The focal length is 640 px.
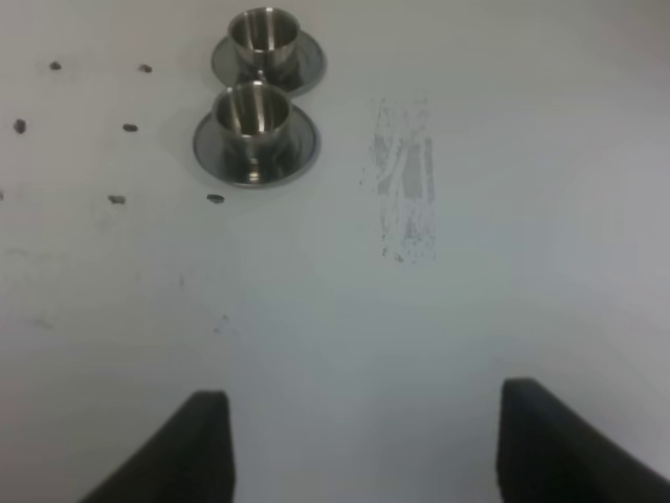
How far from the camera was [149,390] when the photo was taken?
0.379 m

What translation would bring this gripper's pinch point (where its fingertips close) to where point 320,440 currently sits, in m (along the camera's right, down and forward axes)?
(-0.012, 0.077, 0.242)

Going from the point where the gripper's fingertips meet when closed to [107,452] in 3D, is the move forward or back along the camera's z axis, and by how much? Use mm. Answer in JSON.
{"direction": "back", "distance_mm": 26}

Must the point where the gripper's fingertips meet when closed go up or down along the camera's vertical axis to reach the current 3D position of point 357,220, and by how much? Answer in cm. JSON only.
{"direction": "up", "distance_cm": 5.3}

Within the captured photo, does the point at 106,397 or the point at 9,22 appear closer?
the point at 106,397

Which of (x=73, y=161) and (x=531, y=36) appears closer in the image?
(x=73, y=161)

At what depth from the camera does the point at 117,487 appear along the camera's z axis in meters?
0.099

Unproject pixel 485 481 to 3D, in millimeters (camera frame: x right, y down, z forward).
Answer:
(80, 125, 350)

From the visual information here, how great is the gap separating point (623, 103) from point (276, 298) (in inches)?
13.31

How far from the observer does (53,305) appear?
413 millimetres

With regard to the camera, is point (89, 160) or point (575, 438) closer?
point (575, 438)

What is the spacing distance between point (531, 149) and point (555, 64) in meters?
0.111

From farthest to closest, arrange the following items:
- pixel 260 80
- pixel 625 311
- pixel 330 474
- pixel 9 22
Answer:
pixel 9 22, pixel 260 80, pixel 625 311, pixel 330 474

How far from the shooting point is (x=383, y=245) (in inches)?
17.47

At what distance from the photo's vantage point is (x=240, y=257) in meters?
0.437

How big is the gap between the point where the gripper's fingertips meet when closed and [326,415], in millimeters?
259

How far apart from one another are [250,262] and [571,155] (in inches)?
10.30

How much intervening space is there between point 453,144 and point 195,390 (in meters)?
0.273

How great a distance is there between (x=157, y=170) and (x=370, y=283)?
0.615 ft

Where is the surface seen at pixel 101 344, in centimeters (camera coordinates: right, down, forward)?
(-14.6, 5.7, 39.7)

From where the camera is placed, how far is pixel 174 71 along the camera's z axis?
551mm

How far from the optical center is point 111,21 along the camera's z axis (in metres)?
0.592

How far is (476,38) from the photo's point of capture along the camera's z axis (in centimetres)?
58.5

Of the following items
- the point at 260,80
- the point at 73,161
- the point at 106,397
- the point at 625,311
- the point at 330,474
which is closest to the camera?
the point at 330,474

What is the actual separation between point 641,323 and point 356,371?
185 millimetres

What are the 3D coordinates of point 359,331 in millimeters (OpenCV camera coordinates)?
(14, 50, 404)

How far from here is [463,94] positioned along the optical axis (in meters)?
0.538
